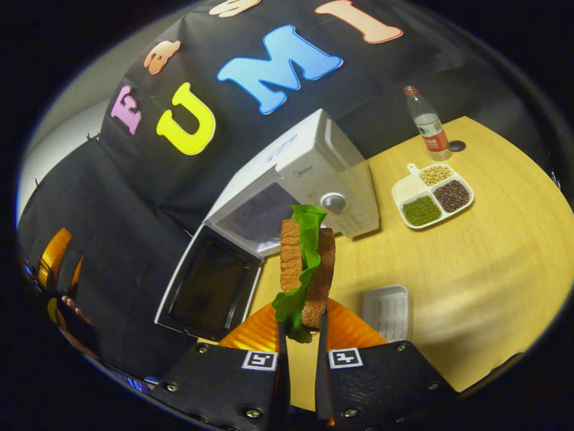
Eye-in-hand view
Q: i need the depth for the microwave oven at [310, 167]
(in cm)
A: 28.8
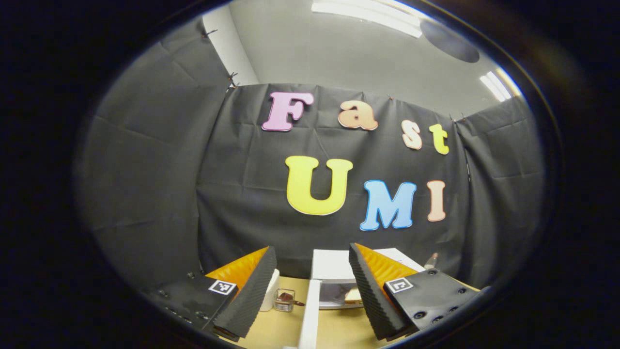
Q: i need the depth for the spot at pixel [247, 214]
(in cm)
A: 71.3
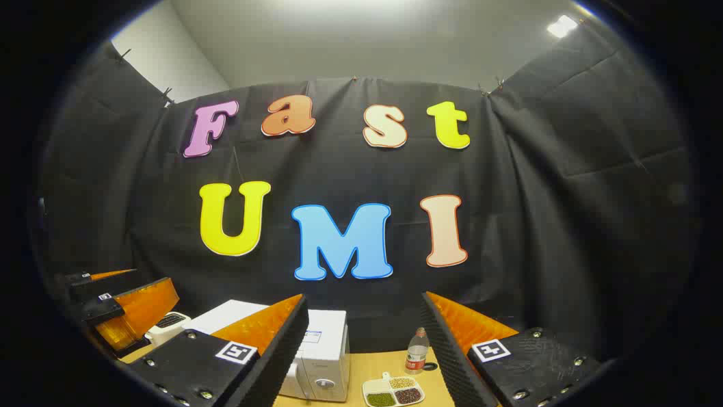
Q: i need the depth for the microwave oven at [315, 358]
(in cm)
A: 32.2
